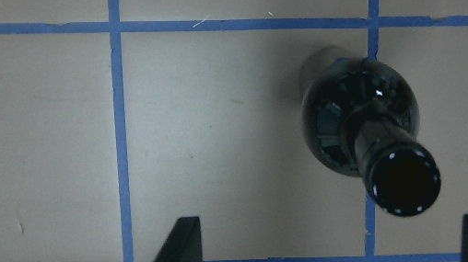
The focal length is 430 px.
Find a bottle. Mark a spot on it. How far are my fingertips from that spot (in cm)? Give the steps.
Where the fingertips would meet: pixel (328, 224), depth ≈ 16.0 cm
Bottle: pixel (359, 107), depth ≈ 23.1 cm
Forward = object depth − fingertip depth = 23.1 − 16.0 = 7.1 cm
Right of the fingertips ≈ 2.2 cm
Down from the fingertips ≈ -3.8 cm
Total distance = √(forward² + right² + down²) = √(7.1² + 2.2² + (-3.8)²) = 8.3 cm
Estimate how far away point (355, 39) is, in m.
0.402
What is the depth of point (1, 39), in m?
0.394
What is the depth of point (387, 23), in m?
0.401
